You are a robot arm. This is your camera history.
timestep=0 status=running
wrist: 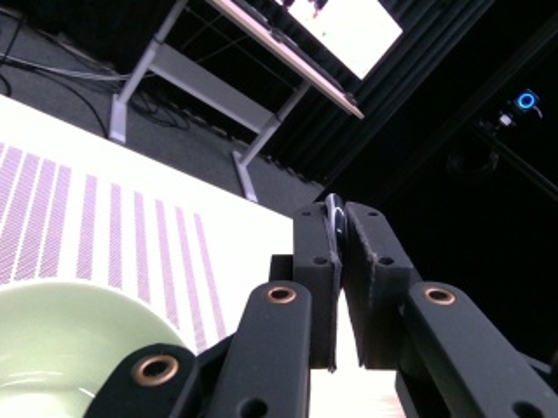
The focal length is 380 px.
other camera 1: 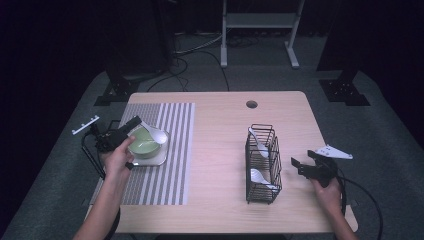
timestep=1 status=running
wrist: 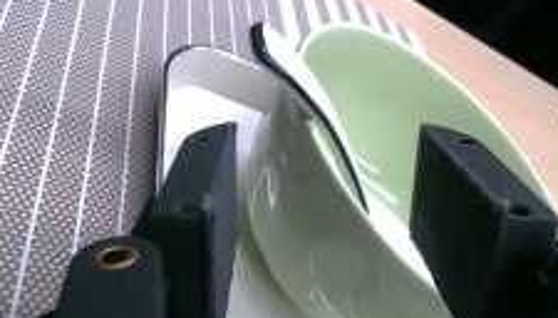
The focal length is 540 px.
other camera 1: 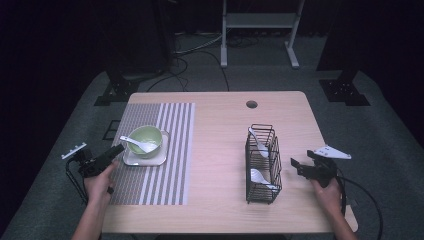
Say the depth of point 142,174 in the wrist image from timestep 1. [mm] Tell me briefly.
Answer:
Roughly 191 mm.
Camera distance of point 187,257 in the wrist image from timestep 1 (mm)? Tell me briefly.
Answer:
Maybe 74 mm.
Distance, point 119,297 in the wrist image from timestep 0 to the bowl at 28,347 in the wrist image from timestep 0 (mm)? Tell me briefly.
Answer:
Around 45 mm.
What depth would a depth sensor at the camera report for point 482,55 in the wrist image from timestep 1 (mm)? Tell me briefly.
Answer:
534 mm, roughly.
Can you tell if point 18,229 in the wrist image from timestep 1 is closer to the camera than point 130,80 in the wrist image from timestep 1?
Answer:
Yes
